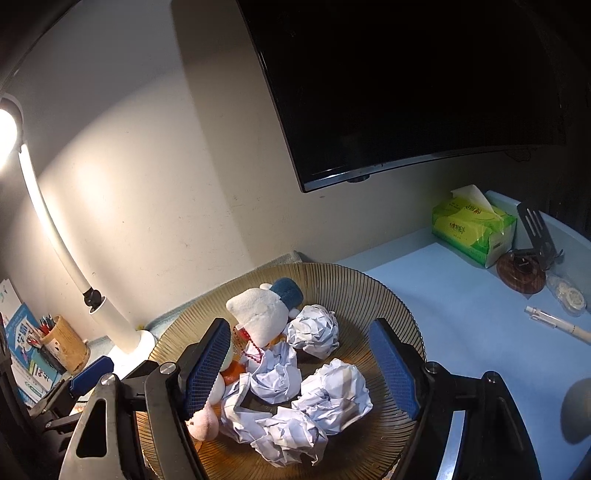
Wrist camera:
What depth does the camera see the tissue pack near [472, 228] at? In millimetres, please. 259 mm from the camera.
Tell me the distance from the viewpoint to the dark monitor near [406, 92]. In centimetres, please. Maybe 17.0 cm.
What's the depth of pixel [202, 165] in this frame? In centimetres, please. The depth is 27.0 cm.
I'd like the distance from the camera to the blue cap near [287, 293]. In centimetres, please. The camera is 23.7 cm from the blue cap near [287, 293].
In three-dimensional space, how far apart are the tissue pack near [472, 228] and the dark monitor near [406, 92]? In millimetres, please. Best guess: 213 mm.
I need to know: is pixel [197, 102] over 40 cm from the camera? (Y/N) N
